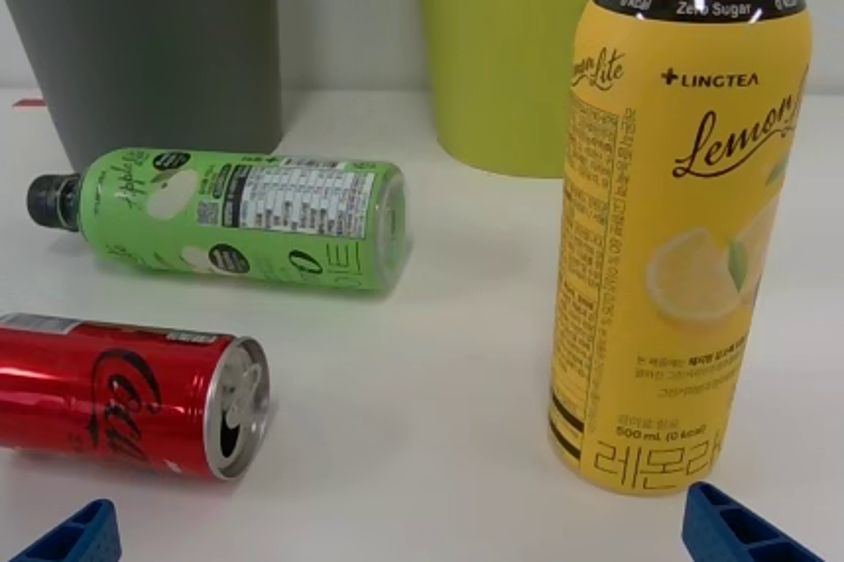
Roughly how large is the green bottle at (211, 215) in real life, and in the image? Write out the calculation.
Actual span ≈ 20.9 cm
Opposite edges: (27, 203), (404, 229)
Span in pixels = √((404 − 27)² + (229 − 203)²) = 378 px
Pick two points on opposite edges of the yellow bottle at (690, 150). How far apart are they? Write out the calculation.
Actual span ≈ 5.8 cm
Opposite edges: (569, 139), (785, 159)
Span in pixels = √((785 − 569)² + (159 − 139)²) = 217 px
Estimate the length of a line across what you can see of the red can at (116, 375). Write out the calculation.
Actual span ≈ 4.9 cm
Opposite edges: (107, 460), (122, 325)
Span in pixels = √((122 − 107)² + (460 − 325)²) = 136 px
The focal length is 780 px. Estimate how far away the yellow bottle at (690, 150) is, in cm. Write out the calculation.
Distance = focal length × actual span ÷ span in pixels = 780 × 5.8 ÷ 217 = 20.8 cm
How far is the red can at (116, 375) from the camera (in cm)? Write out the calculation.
Distance = focal length × actual span ÷ span in pixels = 780 × 4.9 ÷ 136 = 28.1 cm
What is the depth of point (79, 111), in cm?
48.7
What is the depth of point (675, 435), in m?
0.25
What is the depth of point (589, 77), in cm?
21.1
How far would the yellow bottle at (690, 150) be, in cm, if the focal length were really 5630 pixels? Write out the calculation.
Distance = focal length × actual span ÷ span in pixels = 5630 × 5.8 ÷ 217 = 150.5 cm
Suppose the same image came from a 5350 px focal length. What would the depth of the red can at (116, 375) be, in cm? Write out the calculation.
Distance = focal length × actual span ÷ span in pixels = 5350 × 4.9 ÷ 136 = 192.8 cm
